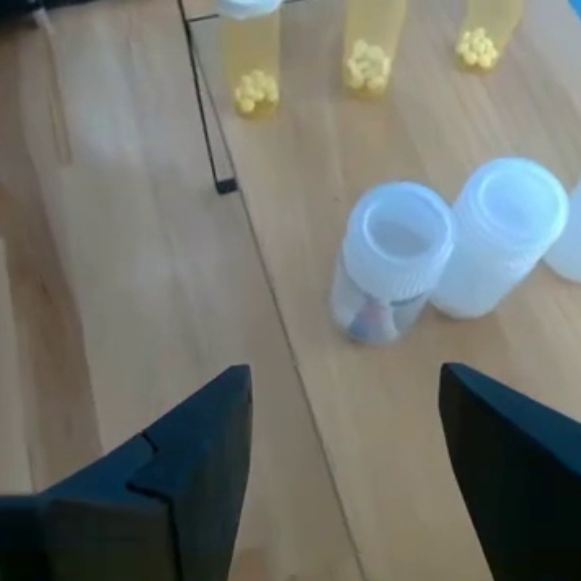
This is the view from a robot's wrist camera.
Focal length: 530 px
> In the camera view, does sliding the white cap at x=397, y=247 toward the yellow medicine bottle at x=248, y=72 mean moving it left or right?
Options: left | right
left
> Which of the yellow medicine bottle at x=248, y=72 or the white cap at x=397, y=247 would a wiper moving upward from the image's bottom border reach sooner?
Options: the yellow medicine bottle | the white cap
the white cap
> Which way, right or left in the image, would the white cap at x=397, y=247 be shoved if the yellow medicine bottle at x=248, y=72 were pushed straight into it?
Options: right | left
right
